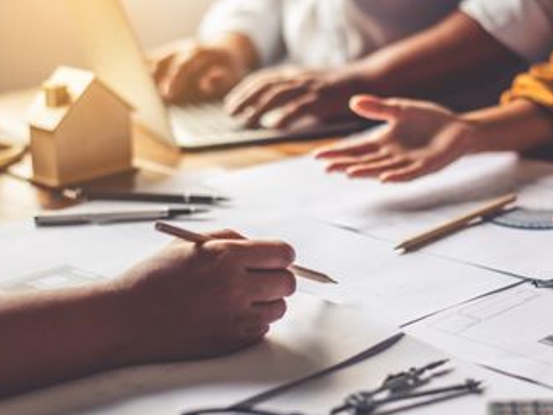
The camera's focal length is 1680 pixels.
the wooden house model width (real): 0.11 meters
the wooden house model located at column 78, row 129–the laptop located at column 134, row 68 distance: 0.14 meters
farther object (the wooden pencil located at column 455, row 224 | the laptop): the laptop
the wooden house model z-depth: 1.85 meters
